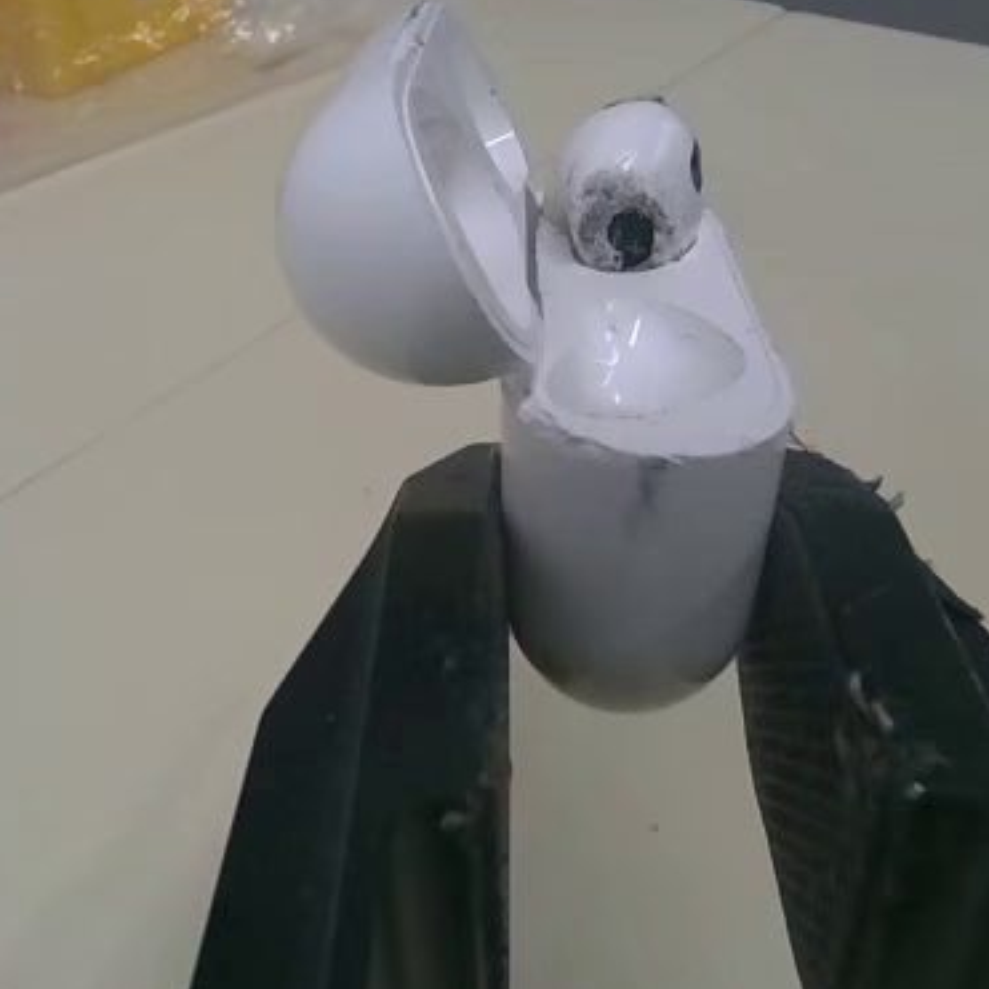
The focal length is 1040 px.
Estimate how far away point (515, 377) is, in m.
0.071
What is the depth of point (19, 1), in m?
0.448
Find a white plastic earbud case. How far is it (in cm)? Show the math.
Location: (646, 385)
Edge pixels: (368, 46), (745, 628)
Size in the image = sqrt((745 - 368)**2 + (628 - 46)**2) = 693 px
Physical size ~ 5.0 cm
Distance = focal length * physical size / size in the image = 1040 * 5.0 / 693 = 7.5 cm
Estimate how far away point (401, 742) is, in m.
0.060
